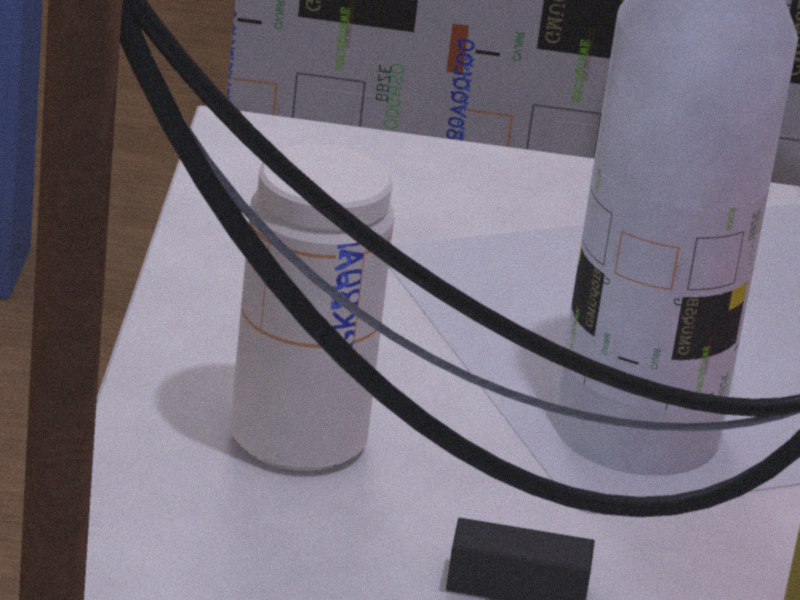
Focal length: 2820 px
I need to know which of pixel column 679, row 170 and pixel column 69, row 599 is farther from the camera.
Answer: pixel column 679, row 170
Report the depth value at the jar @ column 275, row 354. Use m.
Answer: 1.38 m
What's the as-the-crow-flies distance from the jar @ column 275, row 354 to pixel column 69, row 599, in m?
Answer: 0.34 m
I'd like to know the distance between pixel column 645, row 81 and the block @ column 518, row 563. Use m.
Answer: 0.24 m
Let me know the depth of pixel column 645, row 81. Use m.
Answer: 1.35 m
